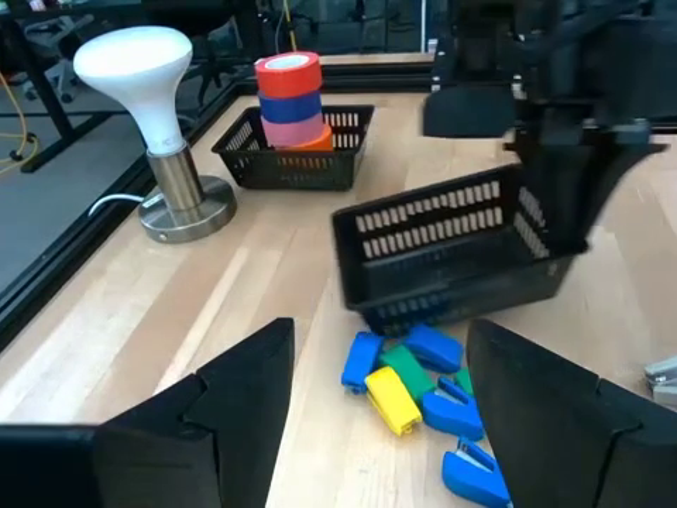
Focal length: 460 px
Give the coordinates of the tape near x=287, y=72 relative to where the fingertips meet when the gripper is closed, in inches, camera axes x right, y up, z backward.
-2.2, 7.7, -12.5
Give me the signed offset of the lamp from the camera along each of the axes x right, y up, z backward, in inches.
-6.4, 6.1, -14.1
